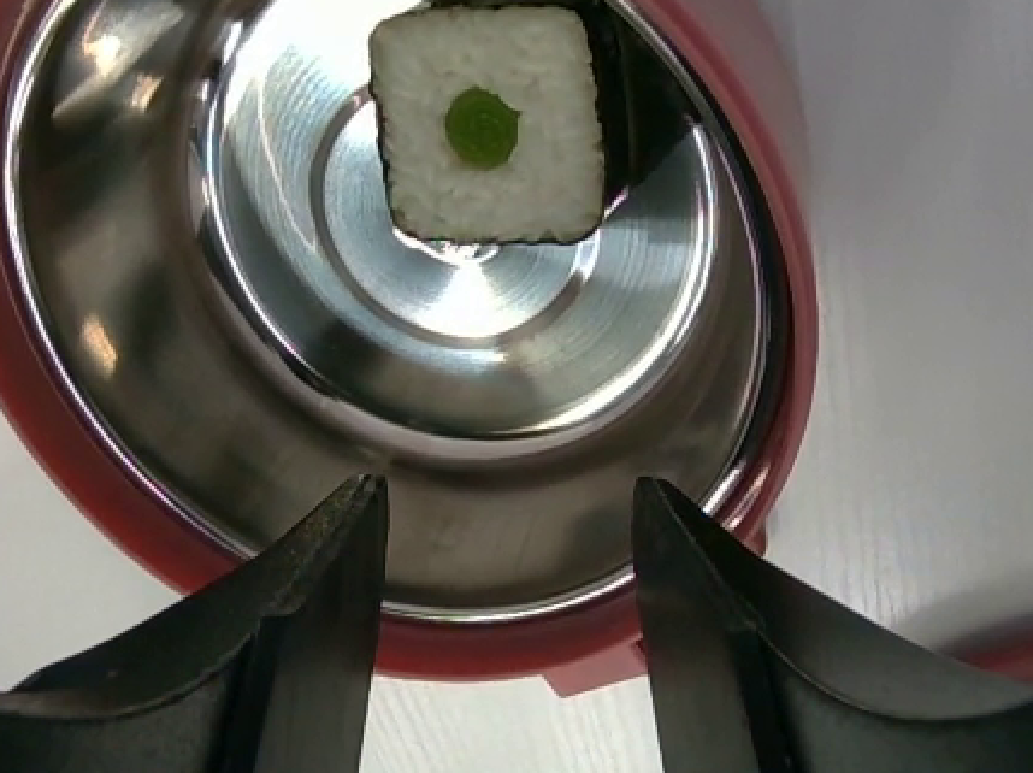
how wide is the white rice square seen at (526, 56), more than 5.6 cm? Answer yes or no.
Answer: no
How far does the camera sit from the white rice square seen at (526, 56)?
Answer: Approximately 15.6 cm.
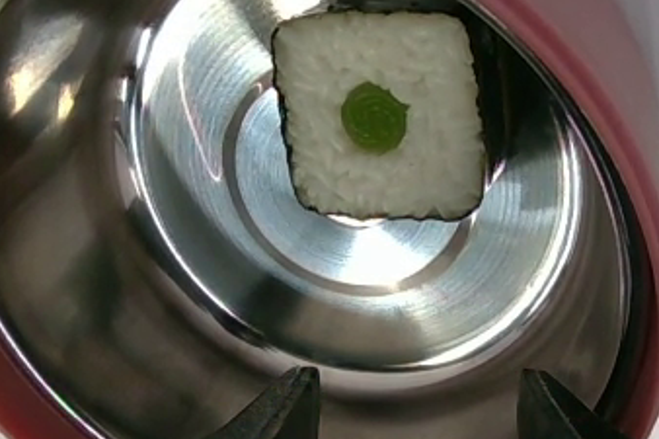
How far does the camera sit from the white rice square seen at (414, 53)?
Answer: Approximately 14.0 cm.
